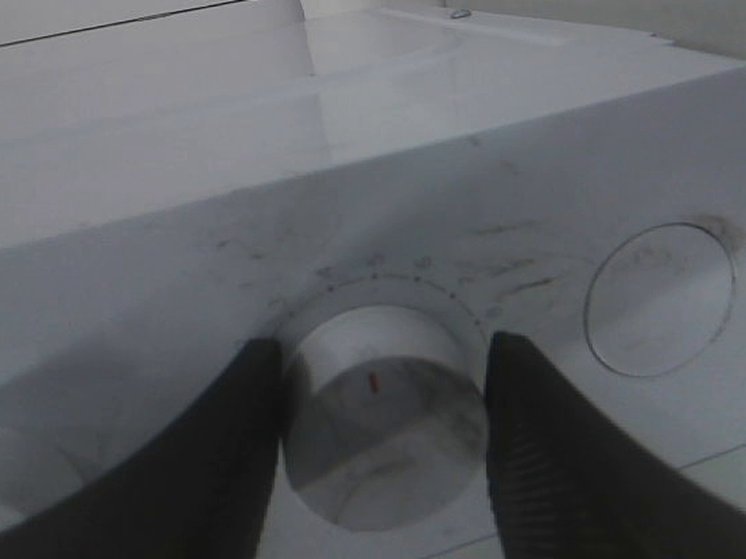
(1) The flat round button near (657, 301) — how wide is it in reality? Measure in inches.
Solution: 1.4 in
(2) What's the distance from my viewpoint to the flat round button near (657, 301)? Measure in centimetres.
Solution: 14.7 cm
